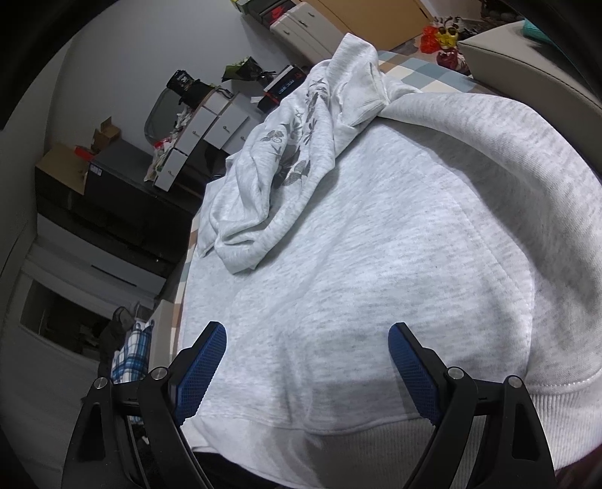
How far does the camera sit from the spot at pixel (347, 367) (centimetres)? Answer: Depth: 12.4 centimetres.
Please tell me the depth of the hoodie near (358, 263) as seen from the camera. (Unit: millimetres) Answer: The hoodie near (358, 263) sits about 150 millimetres away.
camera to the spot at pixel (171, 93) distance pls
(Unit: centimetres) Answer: Maybe 116.4 centimetres.
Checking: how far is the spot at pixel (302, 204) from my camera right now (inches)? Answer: 9.1 inches from the camera.
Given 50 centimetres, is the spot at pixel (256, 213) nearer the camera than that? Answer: yes
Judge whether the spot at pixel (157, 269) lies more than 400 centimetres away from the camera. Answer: no
